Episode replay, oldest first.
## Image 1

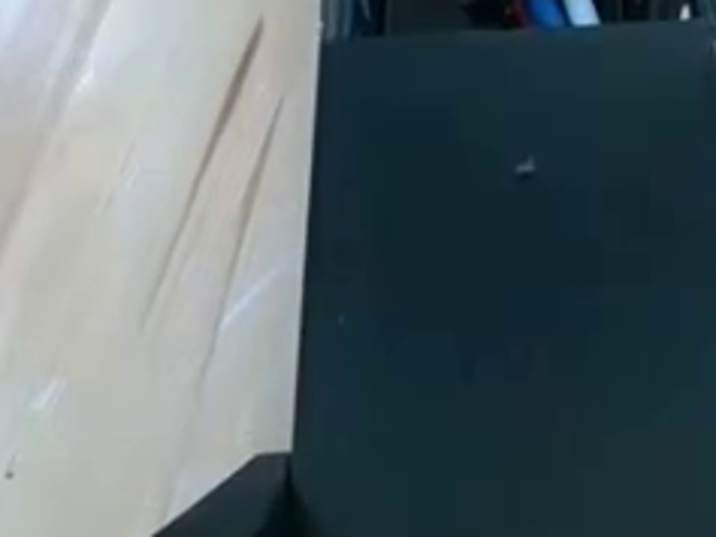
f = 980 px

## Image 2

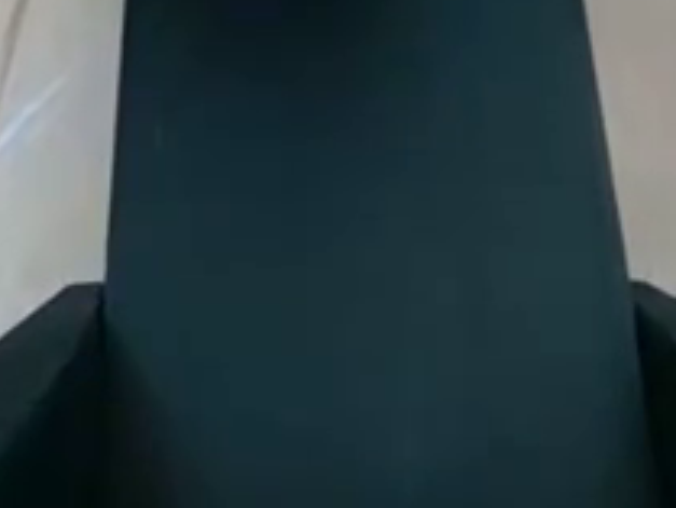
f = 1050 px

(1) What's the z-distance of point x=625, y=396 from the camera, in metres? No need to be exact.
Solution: 0.09
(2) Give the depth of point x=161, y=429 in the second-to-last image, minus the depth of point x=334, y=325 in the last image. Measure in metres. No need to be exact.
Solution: 0.07
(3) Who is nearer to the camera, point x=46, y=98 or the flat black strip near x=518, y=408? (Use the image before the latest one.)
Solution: flat black strip near x=518, y=408
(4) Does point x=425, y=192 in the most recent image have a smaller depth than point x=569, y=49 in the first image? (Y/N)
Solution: Y
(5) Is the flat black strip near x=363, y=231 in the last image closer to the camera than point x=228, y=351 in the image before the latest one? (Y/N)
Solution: Y
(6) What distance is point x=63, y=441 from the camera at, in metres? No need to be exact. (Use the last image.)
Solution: 0.08
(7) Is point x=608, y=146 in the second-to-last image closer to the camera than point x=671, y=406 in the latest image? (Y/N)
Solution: N
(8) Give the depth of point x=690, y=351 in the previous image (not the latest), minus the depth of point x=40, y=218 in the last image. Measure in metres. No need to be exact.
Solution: -0.06
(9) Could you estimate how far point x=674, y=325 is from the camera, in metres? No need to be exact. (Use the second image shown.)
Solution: 0.10
